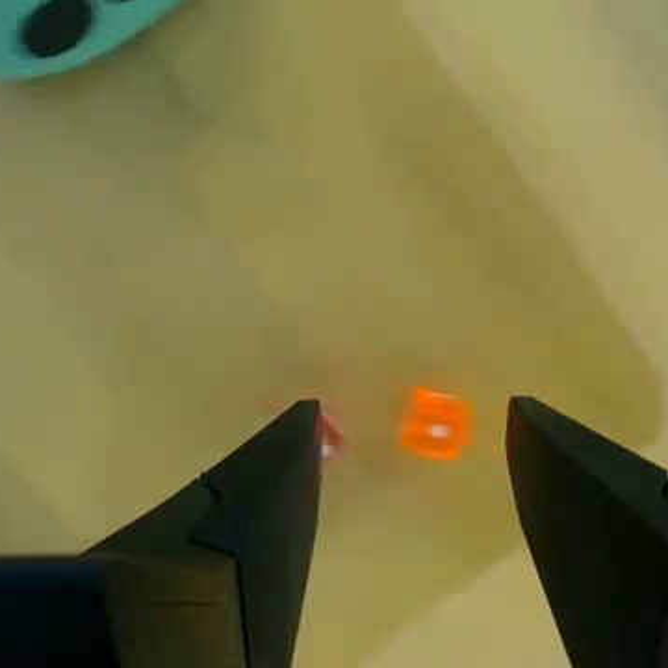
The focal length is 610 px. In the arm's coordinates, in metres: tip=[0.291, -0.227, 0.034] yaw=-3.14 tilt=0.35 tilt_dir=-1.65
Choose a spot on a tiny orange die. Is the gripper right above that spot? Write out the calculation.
Tiny orange die: at (429, 425)
Going straight down, the gripper lands at: (406, 403)
Error right in the image ≈ 0.006 m
Error up in the image ≈ -0.006 m
Image right, in the arm's axes = (cos(yaw), sin(yaw)) = (cos(-3.14), sin(-3.14)) = (-1.000, -0.002)
Image up, in the arm's axes = (-sin(yaw), cos(yaw)) = (0.002, -1.000)
Move = error right × image right + error up × image up = 0.006 × (-1.000, -0.002) + (-0.006) × (0.002, -1.000) = (-0.006, 0.006) m
Goal = tip + move = (0.291, -0.227) + (-0.006, 0.006) = (0.285, -0.221) m
Distance to move = √((-0.006)² + 0.006²) = 0.008 m
Lined up (within 0.02 m)? 0.008 < 0.02, so yes
